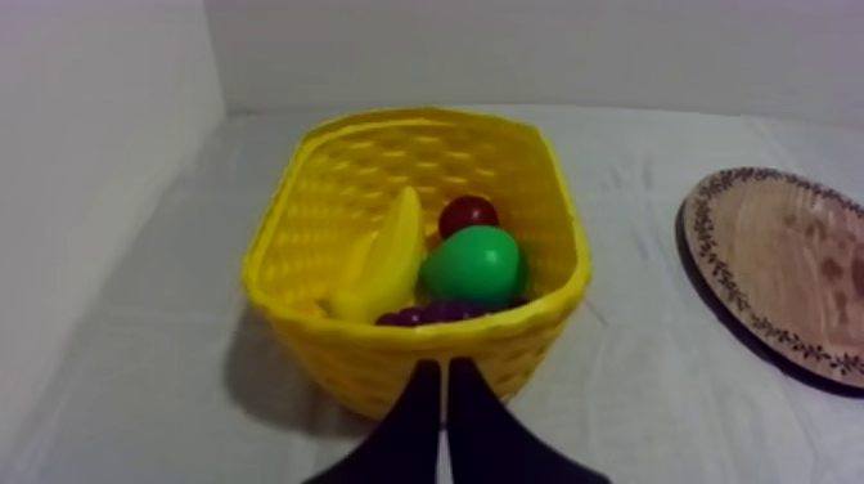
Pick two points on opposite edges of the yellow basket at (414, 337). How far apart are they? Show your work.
True size ≈ 18.5 cm
Edge pixels: (244, 285), (584, 233)
Size in the image = √((584 - 244)² + (285 - 233)²) = 344 px
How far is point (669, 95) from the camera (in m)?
0.611
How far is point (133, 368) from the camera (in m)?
0.334
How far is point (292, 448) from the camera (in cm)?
28.4
